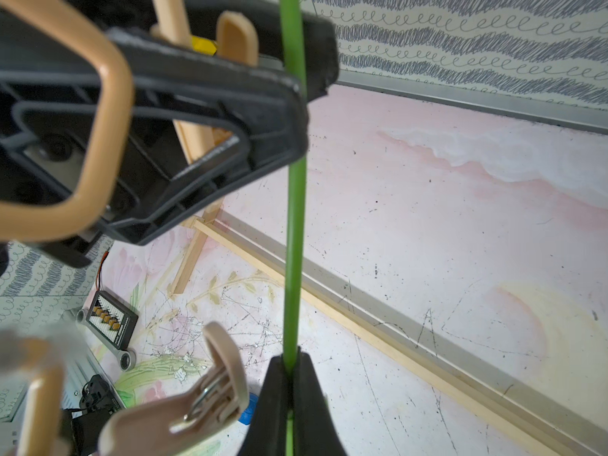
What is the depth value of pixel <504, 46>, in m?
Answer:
0.320 m, roughly.
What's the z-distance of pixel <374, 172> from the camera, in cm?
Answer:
About 41.1 cm from the camera.
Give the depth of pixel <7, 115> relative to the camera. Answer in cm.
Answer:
5.6 cm, roughly.
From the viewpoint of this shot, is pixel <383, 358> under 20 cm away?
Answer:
No.
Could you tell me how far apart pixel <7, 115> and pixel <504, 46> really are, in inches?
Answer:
Somewhere around 17.5 in.
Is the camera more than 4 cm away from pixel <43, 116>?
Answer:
Yes.
